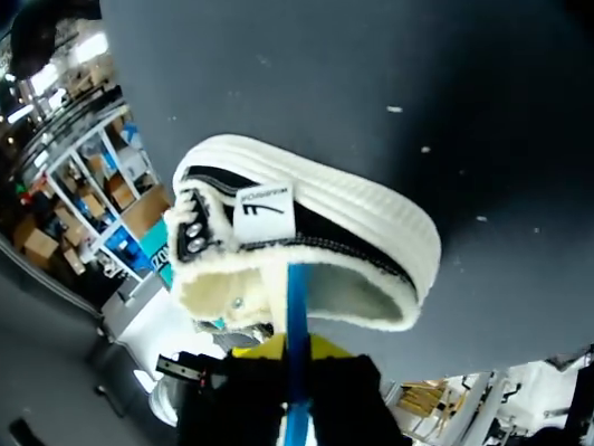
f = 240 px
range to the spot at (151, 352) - 2860 millimeters
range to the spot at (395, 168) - 111 millimeters
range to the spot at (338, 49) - 85 millimeters
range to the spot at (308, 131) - 133 millimeters
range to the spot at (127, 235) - 2568 millimeters
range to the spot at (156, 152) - 380 millimeters
